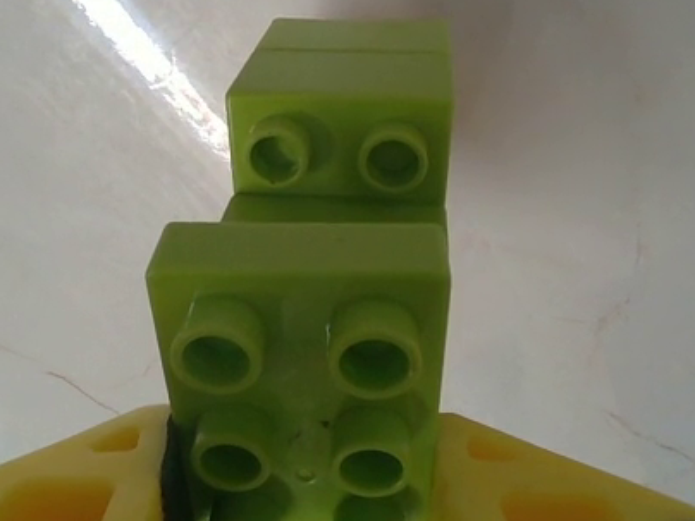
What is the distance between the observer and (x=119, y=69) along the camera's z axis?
0.559ft

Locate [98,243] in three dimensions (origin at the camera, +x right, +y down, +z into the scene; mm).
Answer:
(-77, -5, 205)

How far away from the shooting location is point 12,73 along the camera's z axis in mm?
174

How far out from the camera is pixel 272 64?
0.10 meters

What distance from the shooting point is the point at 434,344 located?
7.5cm

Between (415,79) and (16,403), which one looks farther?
(16,403)

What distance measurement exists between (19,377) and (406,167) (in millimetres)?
208

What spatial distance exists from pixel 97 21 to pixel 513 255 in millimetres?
128

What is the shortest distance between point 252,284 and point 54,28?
130mm

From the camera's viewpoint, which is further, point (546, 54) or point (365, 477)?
point (546, 54)

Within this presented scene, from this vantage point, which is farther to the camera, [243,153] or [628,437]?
[628,437]

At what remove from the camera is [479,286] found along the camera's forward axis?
0.659 feet

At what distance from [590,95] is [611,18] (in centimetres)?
1.9

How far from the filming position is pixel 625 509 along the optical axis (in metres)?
0.07

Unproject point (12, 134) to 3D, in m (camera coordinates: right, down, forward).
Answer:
(-0.096, -0.036, 0.185)

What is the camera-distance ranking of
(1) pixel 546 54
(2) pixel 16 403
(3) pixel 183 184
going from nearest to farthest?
(1) pixel 546 54
(3) pixel 183 184
(2) pixel 16 403

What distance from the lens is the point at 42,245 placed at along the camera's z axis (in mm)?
207

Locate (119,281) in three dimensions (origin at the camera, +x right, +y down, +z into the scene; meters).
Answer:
(-0.073, 0.007, 0.213)

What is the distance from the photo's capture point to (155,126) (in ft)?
0.59

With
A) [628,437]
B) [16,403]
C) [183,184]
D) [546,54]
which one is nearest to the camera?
[546,54]

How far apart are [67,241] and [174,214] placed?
3.9 cm

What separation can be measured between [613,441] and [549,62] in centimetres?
13.3

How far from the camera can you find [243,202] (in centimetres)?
9.4
